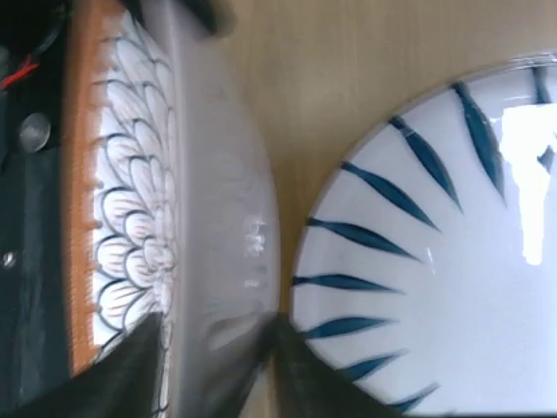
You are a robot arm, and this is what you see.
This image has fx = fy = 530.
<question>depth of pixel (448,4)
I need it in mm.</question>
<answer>294 millimeters</answer>
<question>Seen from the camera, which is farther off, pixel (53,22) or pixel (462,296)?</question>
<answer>pixel (53,22)</answer>
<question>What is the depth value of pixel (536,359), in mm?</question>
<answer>221 millimeters</answer>
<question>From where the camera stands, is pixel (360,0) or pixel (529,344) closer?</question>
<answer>pixel (529,344)</answer>
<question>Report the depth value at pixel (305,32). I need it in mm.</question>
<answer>325 millimeters</answer>
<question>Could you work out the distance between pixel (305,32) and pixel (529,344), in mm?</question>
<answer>210 millimeters</answer>
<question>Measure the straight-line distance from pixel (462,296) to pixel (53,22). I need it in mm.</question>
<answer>347 millimeters</answer>
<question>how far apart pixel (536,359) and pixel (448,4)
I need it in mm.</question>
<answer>185 millimeters</answer>
